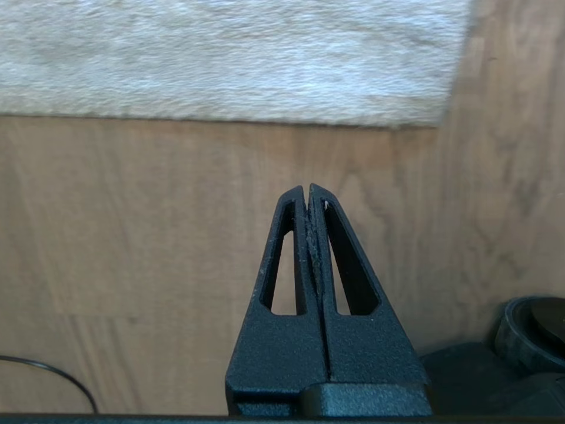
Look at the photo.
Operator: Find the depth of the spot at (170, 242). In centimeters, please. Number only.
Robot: 48.2
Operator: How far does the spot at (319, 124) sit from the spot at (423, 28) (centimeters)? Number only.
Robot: 13.5
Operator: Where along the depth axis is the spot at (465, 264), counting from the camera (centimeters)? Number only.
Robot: 49.0
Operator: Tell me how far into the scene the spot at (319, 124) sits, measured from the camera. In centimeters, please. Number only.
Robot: 42.1
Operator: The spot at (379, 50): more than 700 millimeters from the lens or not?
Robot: nope
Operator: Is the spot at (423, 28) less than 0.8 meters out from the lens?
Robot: yep
